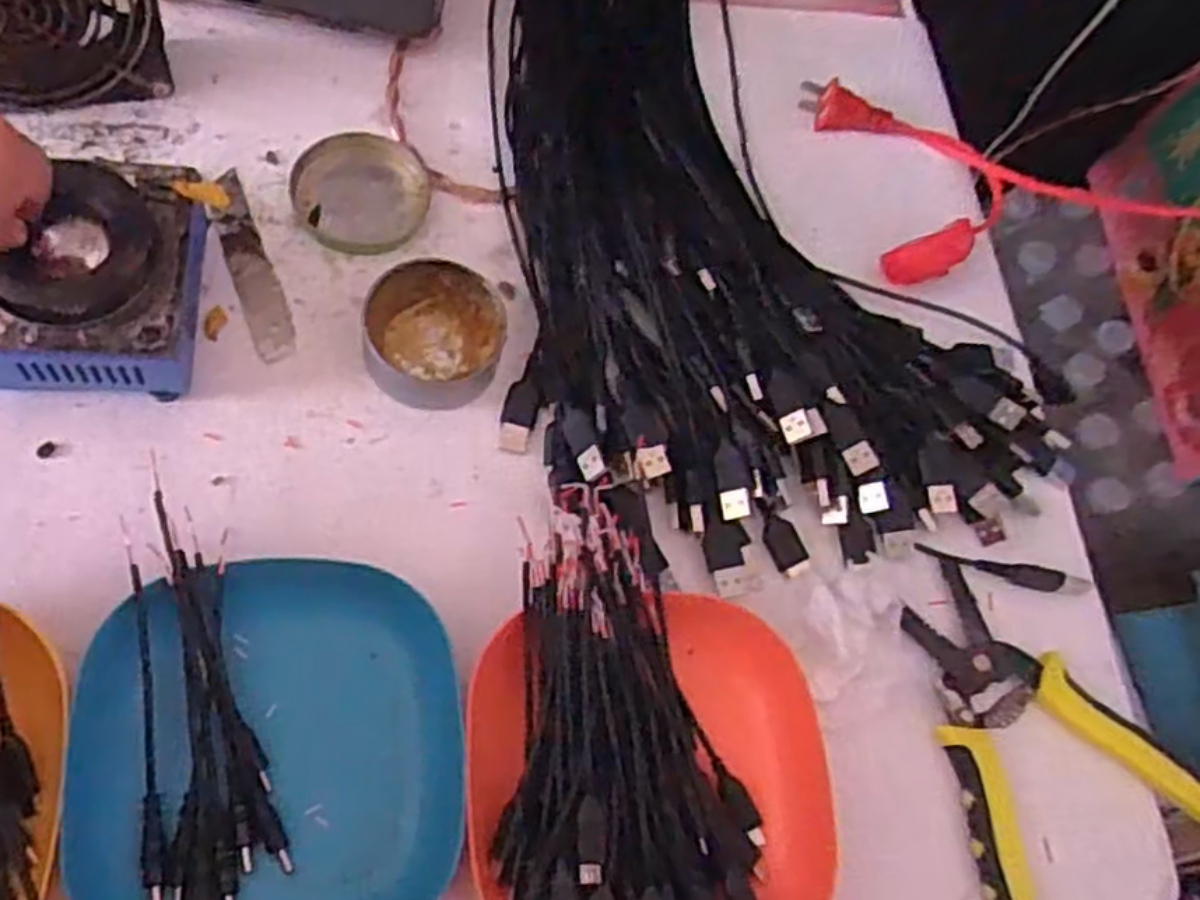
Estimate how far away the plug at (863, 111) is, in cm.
52.7
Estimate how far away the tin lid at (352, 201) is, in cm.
47.1
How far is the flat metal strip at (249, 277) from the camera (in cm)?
44.9
